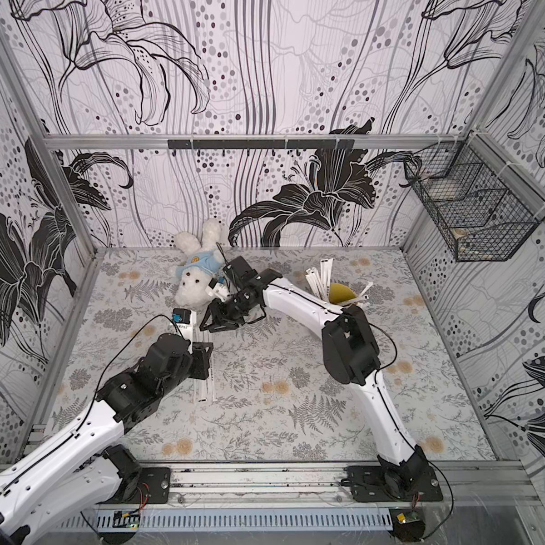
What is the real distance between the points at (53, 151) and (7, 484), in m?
0.861
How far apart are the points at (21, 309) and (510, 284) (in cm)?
124.8
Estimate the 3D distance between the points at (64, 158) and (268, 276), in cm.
71.8
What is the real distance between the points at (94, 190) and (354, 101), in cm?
81.2
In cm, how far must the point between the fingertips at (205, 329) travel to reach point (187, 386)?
16.1
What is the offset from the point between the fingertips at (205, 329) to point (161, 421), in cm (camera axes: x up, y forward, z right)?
-22.5, -7.7, -11.0
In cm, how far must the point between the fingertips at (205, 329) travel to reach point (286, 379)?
26.3
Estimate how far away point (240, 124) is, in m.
0.927
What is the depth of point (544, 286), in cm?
72.8
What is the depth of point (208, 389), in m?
0.896
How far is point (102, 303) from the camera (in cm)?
110.5
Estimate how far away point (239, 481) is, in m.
0.768
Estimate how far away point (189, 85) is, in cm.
84.6
